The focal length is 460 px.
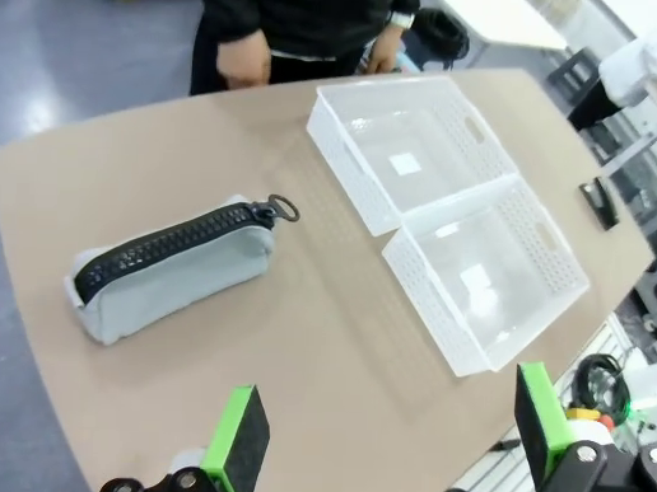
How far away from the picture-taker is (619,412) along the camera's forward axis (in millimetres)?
791

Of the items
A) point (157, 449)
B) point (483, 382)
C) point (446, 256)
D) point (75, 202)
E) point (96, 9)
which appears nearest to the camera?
point (157, 449)

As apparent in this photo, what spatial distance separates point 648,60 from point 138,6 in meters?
2.50

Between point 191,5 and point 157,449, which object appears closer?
point 157,449

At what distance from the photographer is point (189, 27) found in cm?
197.6

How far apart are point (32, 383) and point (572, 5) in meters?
4.55

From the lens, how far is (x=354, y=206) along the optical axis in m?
0.62

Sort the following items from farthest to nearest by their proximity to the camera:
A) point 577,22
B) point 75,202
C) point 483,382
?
point 577,22 > point 483,382 > point 75,202

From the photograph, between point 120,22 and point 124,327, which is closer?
point 124,327

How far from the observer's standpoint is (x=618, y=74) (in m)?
1.88

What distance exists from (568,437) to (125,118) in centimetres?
58.9

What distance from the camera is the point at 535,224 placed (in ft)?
2.27

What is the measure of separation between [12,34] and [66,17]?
0.28 meters

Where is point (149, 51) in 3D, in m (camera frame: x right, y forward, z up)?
(-0.793, 1.813, 0.860)

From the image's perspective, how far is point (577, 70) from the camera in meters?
3.25

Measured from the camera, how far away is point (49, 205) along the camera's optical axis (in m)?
0.45

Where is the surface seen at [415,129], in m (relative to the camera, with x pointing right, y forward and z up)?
(0.146, 0.752, 0.198)

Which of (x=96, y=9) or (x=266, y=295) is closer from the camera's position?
(x=266, y=295)

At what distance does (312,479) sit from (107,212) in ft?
1.19

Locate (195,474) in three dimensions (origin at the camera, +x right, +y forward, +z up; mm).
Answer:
(-32, 99, -55)

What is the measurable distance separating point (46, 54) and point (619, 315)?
3.11 m

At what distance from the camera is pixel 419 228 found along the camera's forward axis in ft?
1.97

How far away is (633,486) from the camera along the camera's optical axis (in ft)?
0.23
